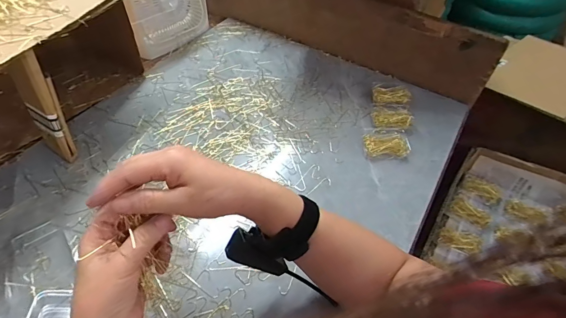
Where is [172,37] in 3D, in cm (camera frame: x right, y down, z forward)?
(-26.2, -28.7, 83.7)

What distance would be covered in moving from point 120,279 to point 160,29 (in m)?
0.669

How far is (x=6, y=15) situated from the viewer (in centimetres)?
44.9

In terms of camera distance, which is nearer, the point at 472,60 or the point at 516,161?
the point at 472,60

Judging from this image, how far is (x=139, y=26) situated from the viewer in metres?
0.755

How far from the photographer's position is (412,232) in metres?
0.526

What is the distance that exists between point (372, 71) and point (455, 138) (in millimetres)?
235

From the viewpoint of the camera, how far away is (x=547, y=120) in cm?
70.9

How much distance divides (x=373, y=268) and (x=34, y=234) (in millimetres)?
455

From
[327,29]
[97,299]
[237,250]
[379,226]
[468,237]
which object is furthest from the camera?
[327,29]

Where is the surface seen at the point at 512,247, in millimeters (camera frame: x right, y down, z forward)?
(427, 165, 658)

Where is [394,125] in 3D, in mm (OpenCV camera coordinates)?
(207, -62, 658)

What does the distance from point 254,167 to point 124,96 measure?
1.035 feet

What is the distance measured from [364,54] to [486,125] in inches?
13.62

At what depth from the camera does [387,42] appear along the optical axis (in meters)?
0.758

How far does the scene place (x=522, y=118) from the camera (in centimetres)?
75.9

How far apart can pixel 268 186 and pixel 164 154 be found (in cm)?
9.8

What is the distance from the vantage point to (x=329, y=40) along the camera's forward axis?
2.752 feet

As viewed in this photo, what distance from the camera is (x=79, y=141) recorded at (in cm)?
60.6

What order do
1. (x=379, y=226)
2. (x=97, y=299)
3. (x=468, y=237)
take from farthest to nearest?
(x=468, y=237) > (x=379, y=226) > (x=97, y=299)

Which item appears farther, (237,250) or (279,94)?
(279,94)

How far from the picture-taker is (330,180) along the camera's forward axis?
1.885ft

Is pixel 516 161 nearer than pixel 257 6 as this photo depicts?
Yes
